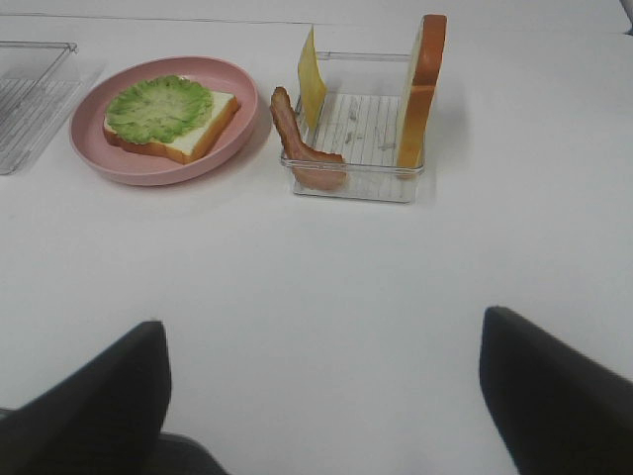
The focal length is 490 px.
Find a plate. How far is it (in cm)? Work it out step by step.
Pixel: (120, 165)
Edges: (72, 144), (257, 98)
Size in pixels = √((257 − 72)² + (144 − 98)²) = 191 px
True size ≈ 20.0 cm
Depth = focal length × true size ÷ size in pixels = 490 × 20.0 ÷ 191 = 51.3 cm
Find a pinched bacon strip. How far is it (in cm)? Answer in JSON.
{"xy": [326, 180], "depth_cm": 46.6}
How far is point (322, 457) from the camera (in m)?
0.331
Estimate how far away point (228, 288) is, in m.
0.423
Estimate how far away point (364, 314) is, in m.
0.399
